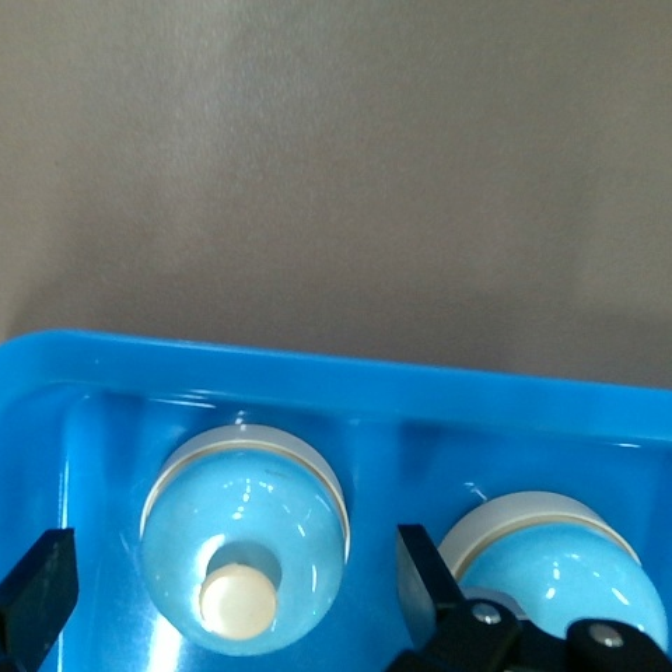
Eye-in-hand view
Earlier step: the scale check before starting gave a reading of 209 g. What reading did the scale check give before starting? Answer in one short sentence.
The scale check gave a reading of 209 g.
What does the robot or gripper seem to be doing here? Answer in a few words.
Reaching for a domed object
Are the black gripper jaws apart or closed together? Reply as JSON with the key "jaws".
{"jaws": "apart"}
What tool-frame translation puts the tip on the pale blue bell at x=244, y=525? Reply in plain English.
0.4 centimeters to the right, 1.7 centimeters up and 2.8 centimeters back to reach the pale blue bell at x=244, y=525.
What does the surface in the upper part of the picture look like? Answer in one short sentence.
It is a plain, slightly shiny grey-brown surface.
